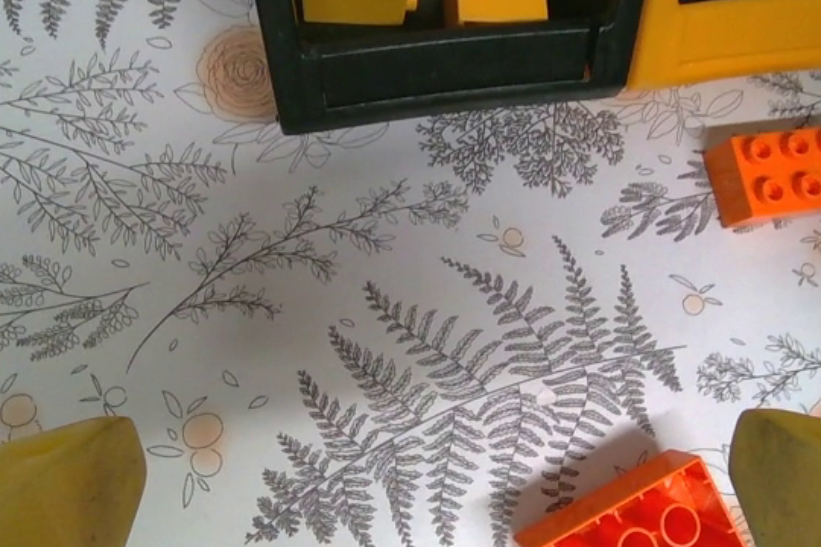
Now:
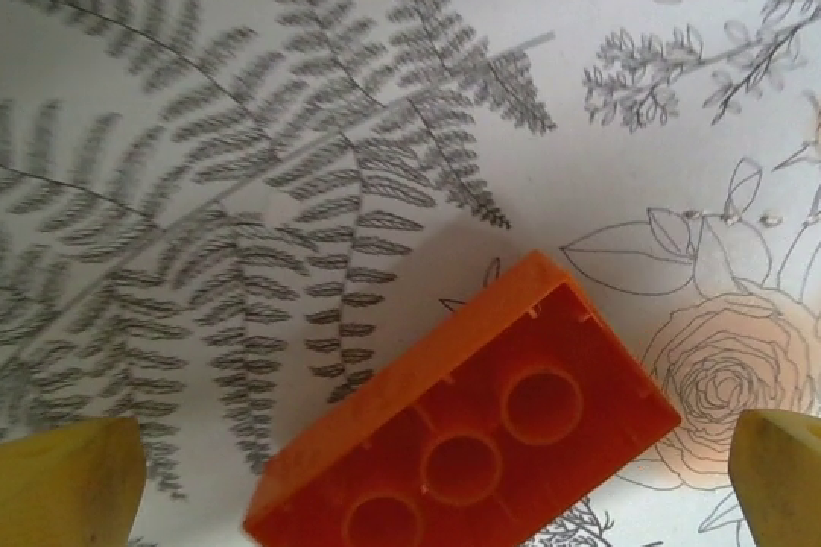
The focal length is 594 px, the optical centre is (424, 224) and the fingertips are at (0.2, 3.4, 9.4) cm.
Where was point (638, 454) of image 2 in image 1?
out of view
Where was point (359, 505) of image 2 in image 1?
out of view
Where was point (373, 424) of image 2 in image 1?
[592, 517]
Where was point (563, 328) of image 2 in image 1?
[694, 486]
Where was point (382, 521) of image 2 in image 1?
out of view
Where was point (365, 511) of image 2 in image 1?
out of view
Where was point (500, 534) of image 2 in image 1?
out of view
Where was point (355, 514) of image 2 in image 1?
out of view
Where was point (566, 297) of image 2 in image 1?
[698, 468]
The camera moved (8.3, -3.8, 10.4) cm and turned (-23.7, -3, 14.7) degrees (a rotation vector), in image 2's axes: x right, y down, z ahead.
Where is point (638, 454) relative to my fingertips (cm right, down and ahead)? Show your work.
Match in image 1: out of view, so can't triangulate
Depth by eye ≈ 9.2 cm
Right of the camera = (x - centre x) * depth / focal length = (638 - 424) * 9.2 / 594 = 3.3 cm
Down from the camera = (y - centre y) * depth / focal length = (454 - 224) * 9.2 / 594 = 3.6 cm
Offset = (right, down, depth) - fingertips = (3.3, 3.6, 9.2) - (0.2, 3.4, 9.4) = (3.1, 0.2, -0.2) cm
Between the fingers? maybe
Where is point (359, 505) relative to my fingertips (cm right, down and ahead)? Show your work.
Match in image 1: out of view, so can't triangulate
Depth by eye ≈ 9.5 cm
Right of the camera = (x - centre x) * depth / focal length = (359 - 424) * 9.5 / 594 = -1.0 cm
Down from the camera = (y - centre y) * depth / focal length = (505 - 224) * 9.5 / 594 = 4.5 cm
Offset = (right, down, depth) - fingertips = (-1.0, 4.5, 9.5) - (0.2, 3.4, 9.4) = (-1.2, 1.1, 0.1) cm
Between the fingers? yes
